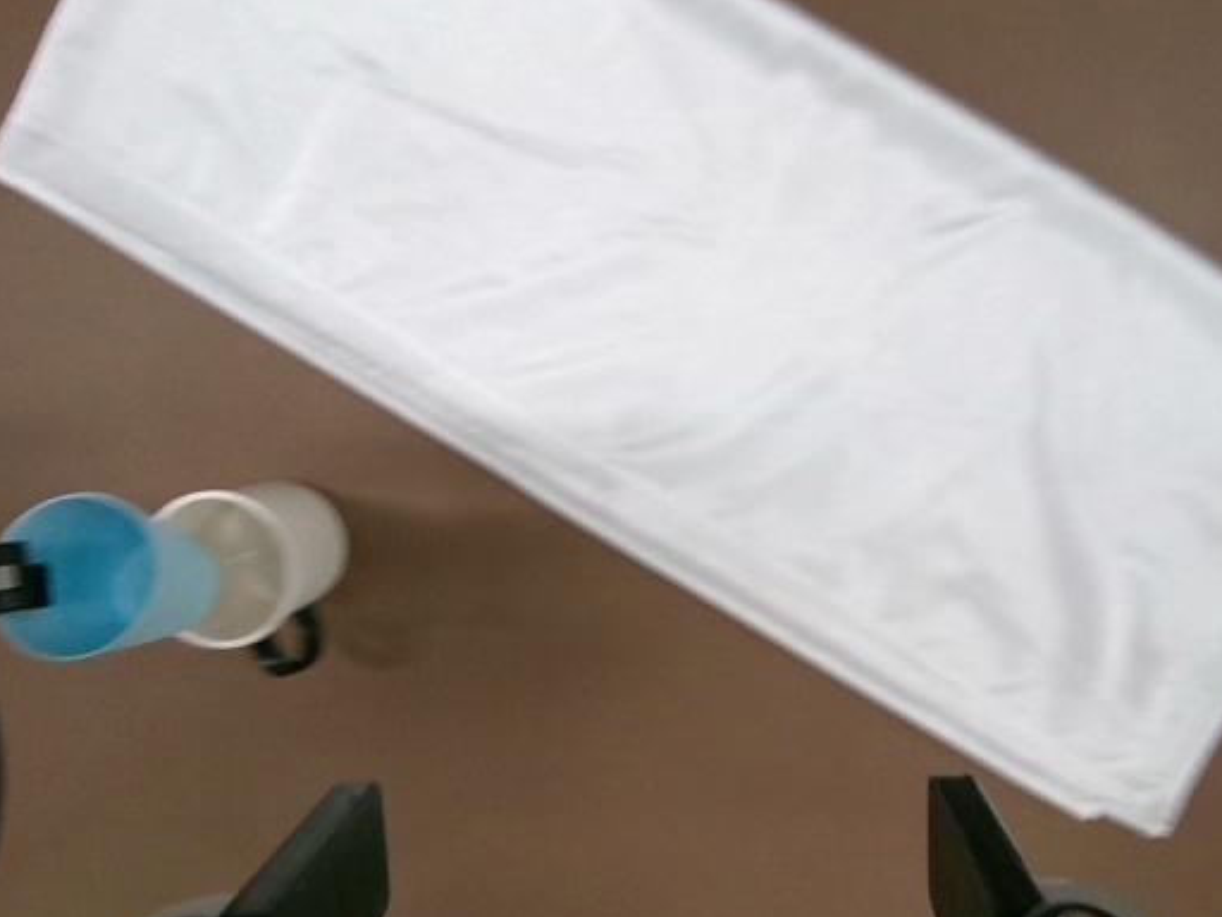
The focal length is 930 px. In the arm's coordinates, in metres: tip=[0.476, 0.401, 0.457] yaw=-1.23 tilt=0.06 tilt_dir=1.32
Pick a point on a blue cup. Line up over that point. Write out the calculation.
Blue cup: at (79, 571)
Going straight down, the gripper lands at: (733, 488)
Gap right in the picture ≈ -0.285 m
Gap up in the picture ≈ -0.008 m
Picture right, in the arm's axes = (cos(yaw), sin(yaw)) = (cos(-1.23), sin(-1.23)) = (0.334, -0.942)
Picture up, in the arm's axes = (-sin(yaw), cos(yaw)) = (0.942, 0.334)
Move = gap right × picture right + gap up × picture up = -0.285 × (0.334, -0.942) + (-0.008) × (0.942, 0.334) = (-0.103, 0.266) m
Goal = tip + move = (0.476, 0.401) + (-0.103, 0.266) = (0.373, 0.667) m
Distance to move = √((-0.103)² + 0.266²) = 0.285 m
Already lined up (within 0.02 m)? 0.285 ≥ 0.02, so no
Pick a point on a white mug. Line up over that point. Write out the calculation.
White mug: at (258, 562)
Going straight down, the gripper lands at: (733, 488)
Gap right in the picture ≈ -0.270 m
Gap up in the picture ≈ -0.027 m
Picture right, in the arm's axes = (cos(yaw), sin(yaw)) = (cos(-1.23), sin(-1.23)) = (0.334, -0.942)
Picture up, in the arm's axes = (-sin(yaw), cos(yaw)) = (0.942, 0.334)
Move = gap right × picture right + gap up × picture up = -0.270 × (0.334, -0.942) + (-0.027) × (0.942, 0.334) = (-0.116, 0.245) m
Goal = tip + move = (0.476, 0.401) + (-0.116, 0.245) = (0.360, 0.646) m
Distance to move = √((-0.116)² + 0.245²) = 0.271 m
Already lined up (within 0.02 m)? 0.271 ≥ 0.02, so no
